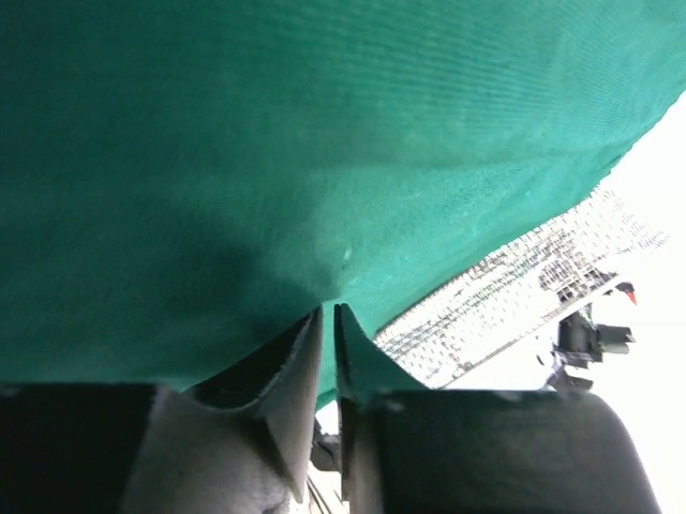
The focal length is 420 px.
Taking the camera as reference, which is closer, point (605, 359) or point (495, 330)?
point (495, 330)

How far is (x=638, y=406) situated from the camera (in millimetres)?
897

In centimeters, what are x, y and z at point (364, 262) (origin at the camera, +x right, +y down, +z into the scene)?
(0.8, 0.0, 14.8)

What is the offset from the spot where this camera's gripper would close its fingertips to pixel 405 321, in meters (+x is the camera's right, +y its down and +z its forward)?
(0.060, 0.034, 0.211)

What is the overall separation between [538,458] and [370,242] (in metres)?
0.11

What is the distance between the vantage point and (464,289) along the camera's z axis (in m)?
0.34

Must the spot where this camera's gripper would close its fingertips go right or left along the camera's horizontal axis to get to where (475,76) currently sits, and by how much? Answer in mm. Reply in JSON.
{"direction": "right", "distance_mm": 36}

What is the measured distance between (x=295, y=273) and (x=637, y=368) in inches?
40.98

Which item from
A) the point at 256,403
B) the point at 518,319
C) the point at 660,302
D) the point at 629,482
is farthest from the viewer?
the point at 660,302

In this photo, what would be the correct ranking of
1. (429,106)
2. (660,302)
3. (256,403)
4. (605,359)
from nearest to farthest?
(256,403) < (429,106) < (605,359) < (660,302)

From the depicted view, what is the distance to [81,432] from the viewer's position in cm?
3.1

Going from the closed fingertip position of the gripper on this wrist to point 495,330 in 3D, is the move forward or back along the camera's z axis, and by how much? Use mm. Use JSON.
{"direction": "forward", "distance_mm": 181}

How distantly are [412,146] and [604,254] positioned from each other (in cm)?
26.0

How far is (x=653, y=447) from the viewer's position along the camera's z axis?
889 millimetres

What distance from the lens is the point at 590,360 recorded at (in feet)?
2.38

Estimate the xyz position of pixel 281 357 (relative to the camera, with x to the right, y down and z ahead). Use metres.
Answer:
(-0.013, 0.021, 0.094)

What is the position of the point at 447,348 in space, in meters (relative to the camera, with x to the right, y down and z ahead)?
(0.087, 0.071, 0.344)

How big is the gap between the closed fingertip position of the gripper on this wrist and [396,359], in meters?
0.23

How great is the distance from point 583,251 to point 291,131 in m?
0.30

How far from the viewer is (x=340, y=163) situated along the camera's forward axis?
89 mm

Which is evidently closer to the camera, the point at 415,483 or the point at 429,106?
the point at 415,483

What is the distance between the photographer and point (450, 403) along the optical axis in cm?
3.3

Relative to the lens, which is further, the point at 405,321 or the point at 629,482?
the point at 405,321

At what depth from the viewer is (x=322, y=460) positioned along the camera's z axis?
2.866 feet

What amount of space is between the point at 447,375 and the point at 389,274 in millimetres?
188

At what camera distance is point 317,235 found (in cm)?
10.7

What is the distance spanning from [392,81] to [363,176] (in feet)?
0.08
